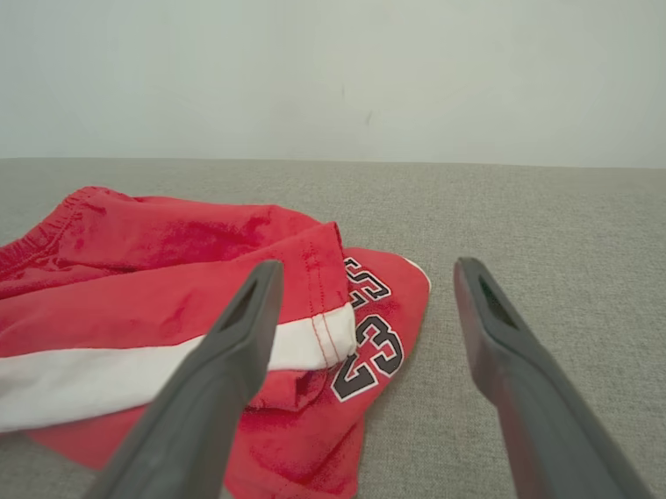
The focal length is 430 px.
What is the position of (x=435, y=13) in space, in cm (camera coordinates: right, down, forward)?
(12.2, -28.1, 50.7)

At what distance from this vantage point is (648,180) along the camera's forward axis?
0.355 meters

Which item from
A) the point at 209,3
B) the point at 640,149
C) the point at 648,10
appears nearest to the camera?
the point at 648,10

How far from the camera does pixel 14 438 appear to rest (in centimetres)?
21.0

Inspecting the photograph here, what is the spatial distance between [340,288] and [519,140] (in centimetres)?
46.1

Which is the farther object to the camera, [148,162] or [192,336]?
[148,162]

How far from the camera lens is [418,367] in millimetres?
208

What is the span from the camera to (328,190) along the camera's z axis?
38.0cm

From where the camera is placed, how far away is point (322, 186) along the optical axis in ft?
1.288

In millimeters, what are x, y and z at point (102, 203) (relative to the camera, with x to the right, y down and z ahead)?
(-142, -28, 284)

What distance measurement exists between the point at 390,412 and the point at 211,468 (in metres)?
0.132

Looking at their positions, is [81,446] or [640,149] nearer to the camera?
[81,446]

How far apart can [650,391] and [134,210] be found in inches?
11.45

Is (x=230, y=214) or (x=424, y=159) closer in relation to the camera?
(x=230, y=214)

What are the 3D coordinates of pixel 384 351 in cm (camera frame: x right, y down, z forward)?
(2.3, 4.5, 18.6)

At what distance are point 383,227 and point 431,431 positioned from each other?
16.5cm

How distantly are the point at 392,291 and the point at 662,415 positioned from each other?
0.131 metres

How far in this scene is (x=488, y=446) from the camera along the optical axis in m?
0.171

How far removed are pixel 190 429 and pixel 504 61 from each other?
1.837ft

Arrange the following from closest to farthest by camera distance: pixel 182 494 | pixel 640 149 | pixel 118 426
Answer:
1. pixel 182 494
2. pixel 118 426
3. pixel 640 149

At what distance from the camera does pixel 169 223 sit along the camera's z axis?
259 millimetres

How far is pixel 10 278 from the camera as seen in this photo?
10.95 inches

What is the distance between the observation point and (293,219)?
246mm
